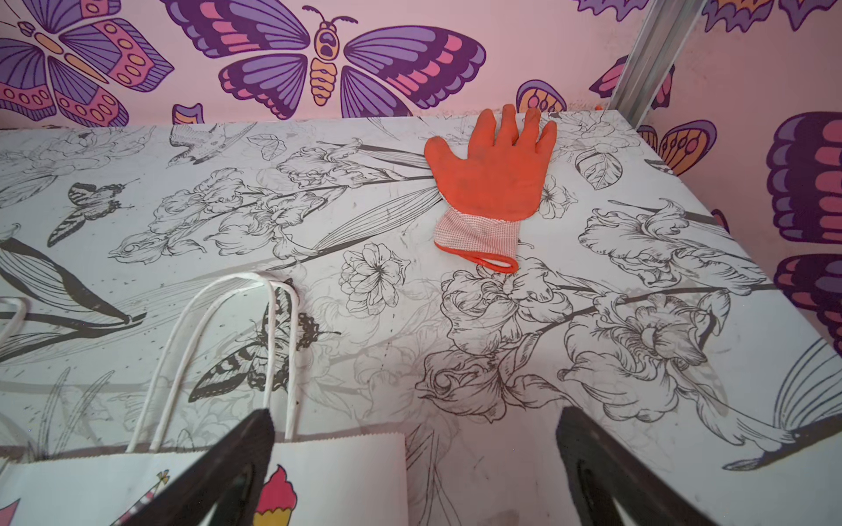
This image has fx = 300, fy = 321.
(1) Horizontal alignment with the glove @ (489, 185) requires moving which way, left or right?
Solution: right
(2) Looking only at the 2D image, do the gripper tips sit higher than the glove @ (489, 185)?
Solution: no
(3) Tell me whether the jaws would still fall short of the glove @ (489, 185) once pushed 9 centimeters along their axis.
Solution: yes
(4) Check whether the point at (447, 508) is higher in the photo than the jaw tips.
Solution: no
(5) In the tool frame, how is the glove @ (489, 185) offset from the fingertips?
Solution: 6.8 centimeters right, then 2.2 centimeters up, then 21.1 centimeters forward
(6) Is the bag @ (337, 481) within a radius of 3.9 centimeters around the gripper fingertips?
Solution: no
